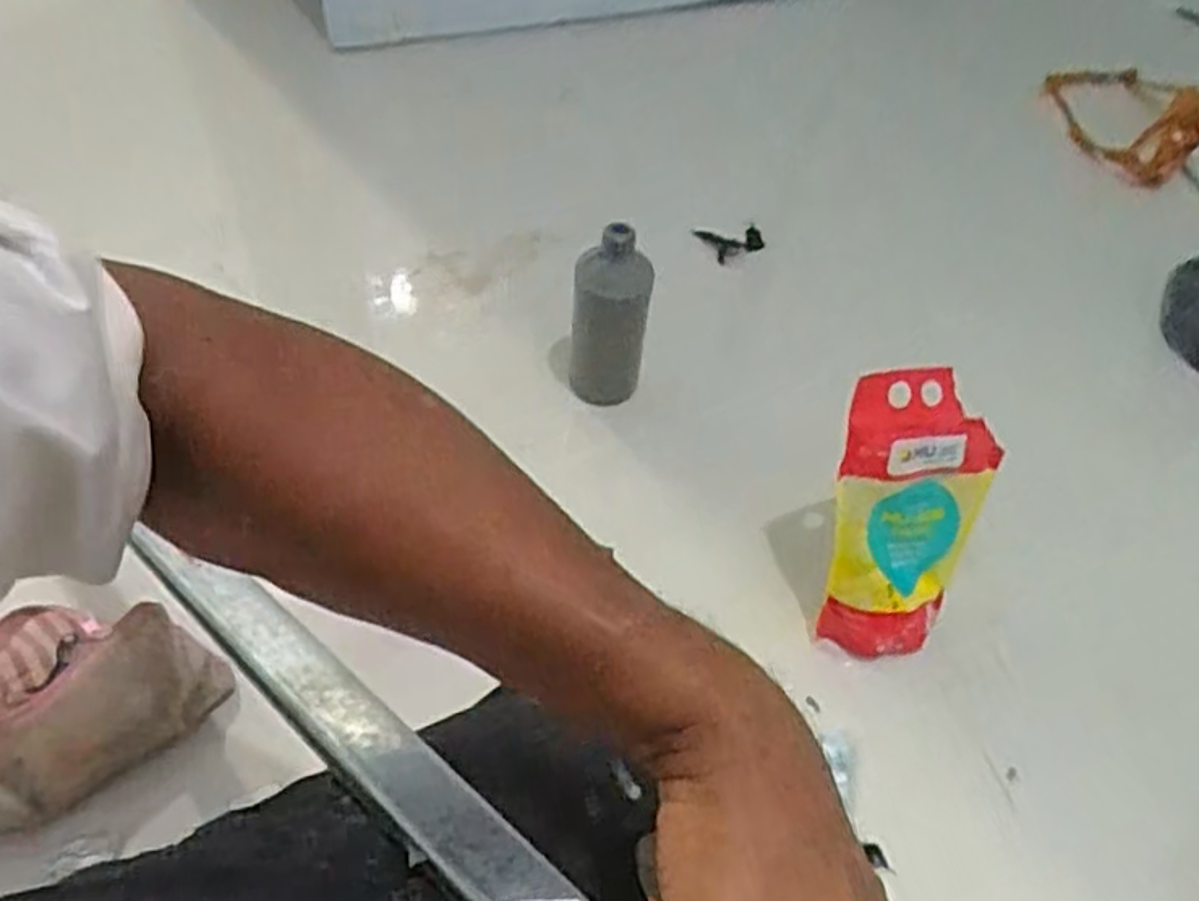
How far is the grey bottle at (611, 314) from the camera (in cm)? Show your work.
Opposite edges: (617, 222), (606, 407)
True span: about 17.7 cm
Apparent span = sqrt((617 - 606)^2 + (407 - 222)^2) = 185 px
Focal length: about 980 px
Depth = focal length * true span / apparent span = 980 * 17.7 / 185 = 93.8 cm
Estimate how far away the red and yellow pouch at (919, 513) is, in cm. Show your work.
Opposite edges: (934, 367), (884, 657)
True span: about 24.3 cm
Apparent span = sqrt((934 - 884)^2 + (657 - 367)^2) = 294 px
Depth = focal length * true span / apparent span = 980 * 24.3 / 294 = 81.0 cm
